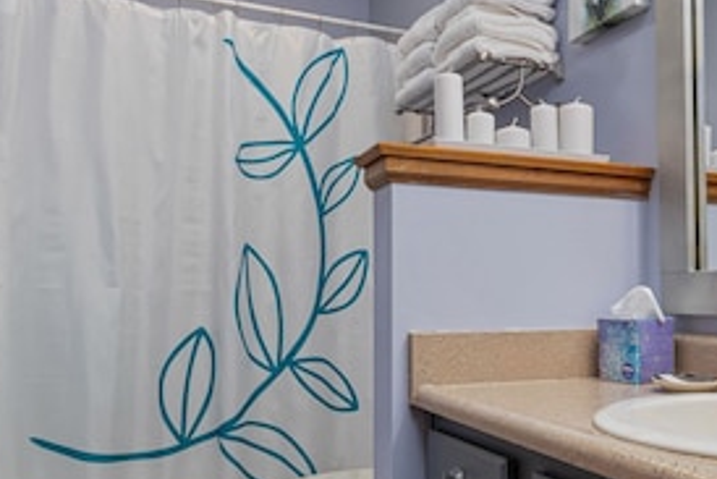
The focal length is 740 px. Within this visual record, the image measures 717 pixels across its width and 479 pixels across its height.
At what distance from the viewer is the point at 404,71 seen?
235cm

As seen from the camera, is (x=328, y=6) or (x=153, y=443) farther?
(x=328, y=6)

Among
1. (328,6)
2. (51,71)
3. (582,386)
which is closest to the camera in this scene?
(582,386)

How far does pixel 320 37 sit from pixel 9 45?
3.10 feet

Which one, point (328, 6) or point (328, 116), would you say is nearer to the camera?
point (328, 116)

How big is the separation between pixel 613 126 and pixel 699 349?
60cm

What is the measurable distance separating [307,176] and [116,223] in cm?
63

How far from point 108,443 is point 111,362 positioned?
0.26 metres

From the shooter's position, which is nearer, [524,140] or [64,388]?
[524,140]

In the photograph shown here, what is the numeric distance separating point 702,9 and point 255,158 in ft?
5.45

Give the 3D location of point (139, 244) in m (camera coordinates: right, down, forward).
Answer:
(-0.67, 0.03, 2.58)

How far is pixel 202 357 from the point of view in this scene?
2621 mm

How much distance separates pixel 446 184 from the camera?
1417mm

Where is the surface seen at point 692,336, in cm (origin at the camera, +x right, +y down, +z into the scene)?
(67, 19, 137)

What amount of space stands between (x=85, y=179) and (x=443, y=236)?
152 centimetres

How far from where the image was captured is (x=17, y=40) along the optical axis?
2.53m

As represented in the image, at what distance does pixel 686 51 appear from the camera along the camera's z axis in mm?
1425

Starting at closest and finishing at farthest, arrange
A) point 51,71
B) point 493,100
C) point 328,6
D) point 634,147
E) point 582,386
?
1. point 582,386
2. point 634,147
3. point 493,100
4. point 51,71
5. point 328,6

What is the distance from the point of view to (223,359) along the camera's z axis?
2631 millimetres

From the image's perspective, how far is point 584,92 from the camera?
1804 mm

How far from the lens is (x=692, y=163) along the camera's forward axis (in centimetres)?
141

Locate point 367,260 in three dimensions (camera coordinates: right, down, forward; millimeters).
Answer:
(53, 81, 2727)

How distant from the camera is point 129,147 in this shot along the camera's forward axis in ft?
8.54
